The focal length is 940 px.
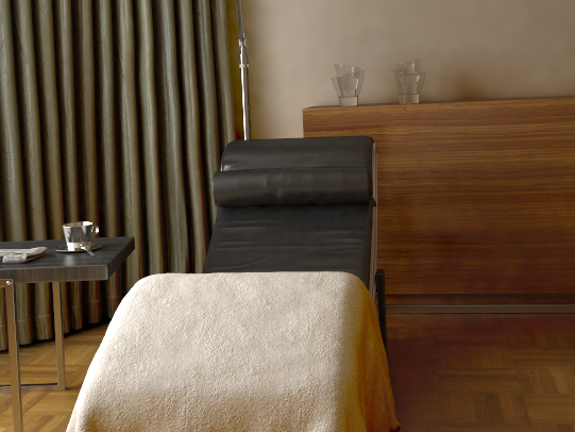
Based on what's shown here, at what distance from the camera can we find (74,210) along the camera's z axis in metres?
3.93

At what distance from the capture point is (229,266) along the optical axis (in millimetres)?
3200

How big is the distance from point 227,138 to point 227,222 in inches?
39.5

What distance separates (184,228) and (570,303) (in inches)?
66.3

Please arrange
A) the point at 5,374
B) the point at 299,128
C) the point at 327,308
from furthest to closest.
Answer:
the point at 299,128 → the point at 5,374 → the point at 327,308

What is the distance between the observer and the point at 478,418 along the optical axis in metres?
2.86

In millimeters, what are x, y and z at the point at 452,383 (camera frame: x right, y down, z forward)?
(541, 546, 3181)

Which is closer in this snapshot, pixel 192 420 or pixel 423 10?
pixel 192 420

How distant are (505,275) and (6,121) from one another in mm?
2148

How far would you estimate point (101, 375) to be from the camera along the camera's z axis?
2.15 metres

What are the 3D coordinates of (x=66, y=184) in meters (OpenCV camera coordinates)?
(-0.93, -0.13, 3.91)

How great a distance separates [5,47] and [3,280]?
1317mm

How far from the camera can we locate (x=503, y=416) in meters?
2.87

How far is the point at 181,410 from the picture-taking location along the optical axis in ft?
6.80

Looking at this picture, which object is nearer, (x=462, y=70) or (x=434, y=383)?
(x=434, y=383)

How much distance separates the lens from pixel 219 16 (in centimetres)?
425

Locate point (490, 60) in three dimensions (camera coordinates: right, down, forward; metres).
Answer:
(0.94, -0.72, 4.32)

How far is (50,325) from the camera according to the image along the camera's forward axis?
3.86 m

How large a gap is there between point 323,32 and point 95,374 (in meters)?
2.64

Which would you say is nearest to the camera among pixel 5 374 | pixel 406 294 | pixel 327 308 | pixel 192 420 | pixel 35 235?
pixel 192 420

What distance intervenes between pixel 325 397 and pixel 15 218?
208 centimetres

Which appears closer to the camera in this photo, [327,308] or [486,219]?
[327,308]

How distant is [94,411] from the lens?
2098 millimetres
